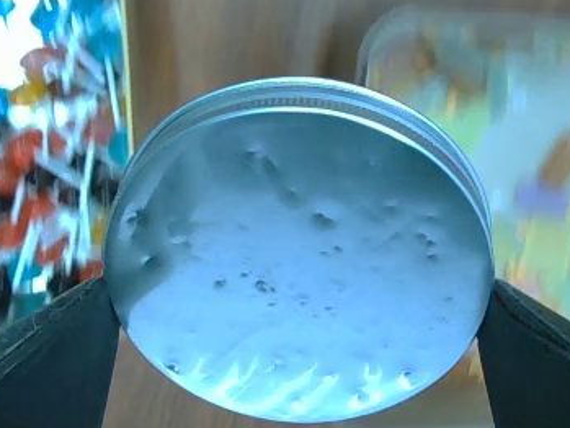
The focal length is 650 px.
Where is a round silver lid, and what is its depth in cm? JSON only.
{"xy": [299, 247], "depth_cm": 12.7}
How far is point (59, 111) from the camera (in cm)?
26.7
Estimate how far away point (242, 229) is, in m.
0.12
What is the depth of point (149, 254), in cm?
12.9
